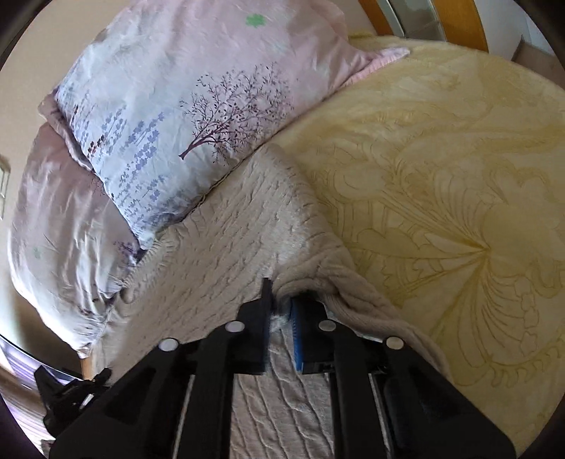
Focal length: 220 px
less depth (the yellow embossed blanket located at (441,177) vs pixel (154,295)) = yellow embossed blanket located at (441,177)
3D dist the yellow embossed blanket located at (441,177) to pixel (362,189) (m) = 0.055
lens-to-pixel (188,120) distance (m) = 0.189
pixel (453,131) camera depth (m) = 0.111
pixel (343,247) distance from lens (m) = 0.105
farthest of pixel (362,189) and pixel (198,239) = pixel (198,239)
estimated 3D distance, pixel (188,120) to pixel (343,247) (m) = 0.196
